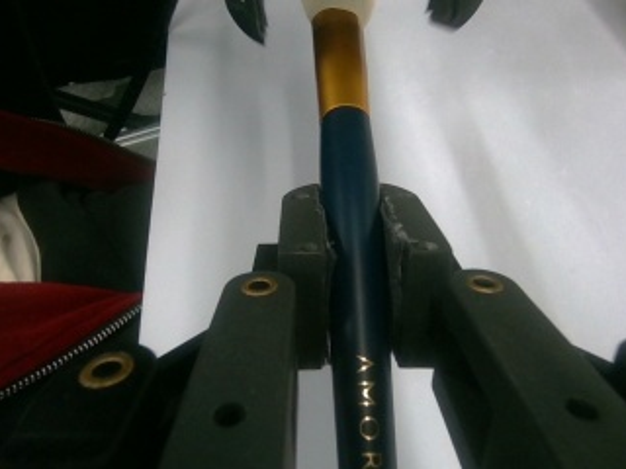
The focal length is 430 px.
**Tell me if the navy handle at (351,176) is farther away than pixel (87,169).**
Nope.

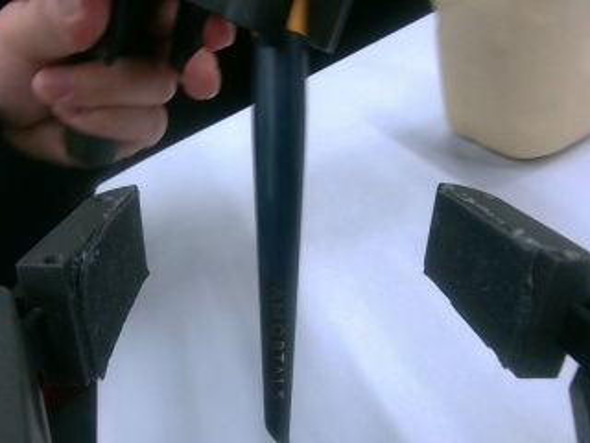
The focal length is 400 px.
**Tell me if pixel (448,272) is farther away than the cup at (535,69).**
Nope.

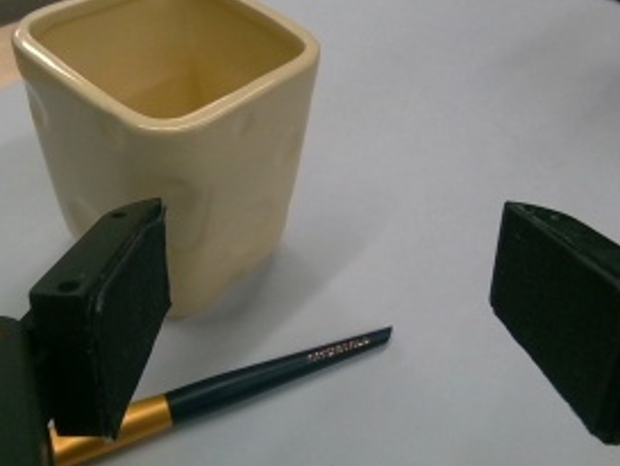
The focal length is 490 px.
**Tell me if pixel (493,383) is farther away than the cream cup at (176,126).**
Yep.

